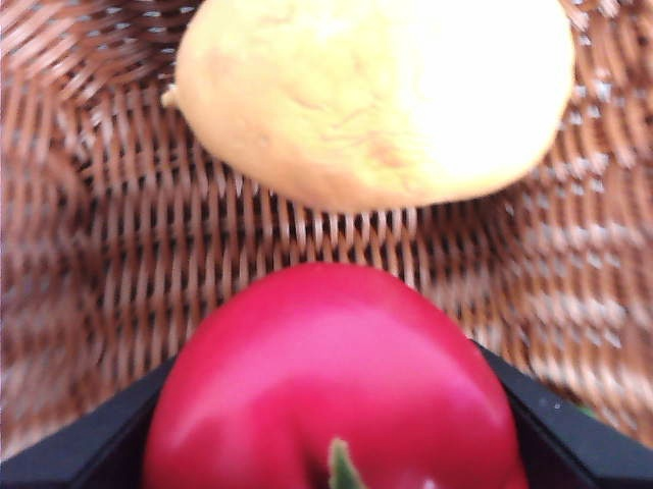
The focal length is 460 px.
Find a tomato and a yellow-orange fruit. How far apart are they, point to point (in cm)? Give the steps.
Tomato: pixel (336, 382), depth ≈ 7.0 cm
Yellow-orange fruit: pixel (372, 97), depth ≈ 9.3 cm
Gap in the image plane ≈ 5.1 cm
Depth gap = 9.3 - 7.0 = 2.3 cm
Distance = √(gap in the image plane² + depth gap²) = √(5.1² + 2.3²) = 5.6 cm
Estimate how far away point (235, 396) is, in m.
0.070
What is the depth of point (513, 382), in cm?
9.7
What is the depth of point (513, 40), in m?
0.099
